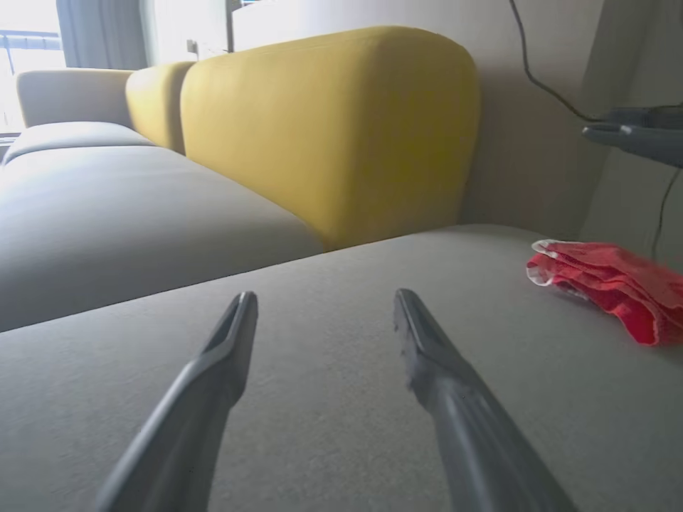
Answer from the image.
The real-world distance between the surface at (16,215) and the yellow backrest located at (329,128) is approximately 56.7 cm.
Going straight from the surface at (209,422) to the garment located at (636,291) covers 37.7 cm.
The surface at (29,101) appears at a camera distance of 201.7 cm.
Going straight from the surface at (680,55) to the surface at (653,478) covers 67.0 cm.
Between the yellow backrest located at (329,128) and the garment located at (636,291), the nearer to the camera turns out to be the garment.
